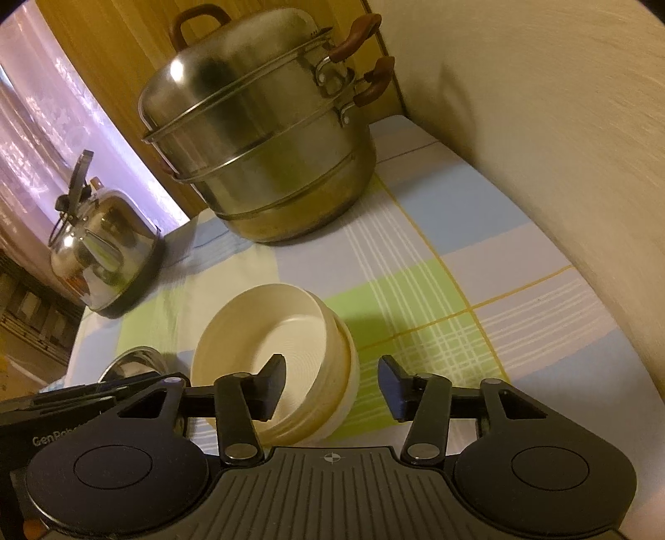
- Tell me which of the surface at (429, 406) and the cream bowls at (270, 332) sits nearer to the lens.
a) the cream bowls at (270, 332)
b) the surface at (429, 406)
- b
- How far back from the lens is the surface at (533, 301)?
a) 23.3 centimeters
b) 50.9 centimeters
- a
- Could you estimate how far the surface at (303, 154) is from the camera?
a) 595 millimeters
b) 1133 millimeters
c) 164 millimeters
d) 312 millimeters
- d
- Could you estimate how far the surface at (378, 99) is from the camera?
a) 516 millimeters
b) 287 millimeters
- a
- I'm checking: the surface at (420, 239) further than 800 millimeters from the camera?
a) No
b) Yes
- a
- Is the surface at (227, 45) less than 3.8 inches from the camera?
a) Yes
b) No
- b
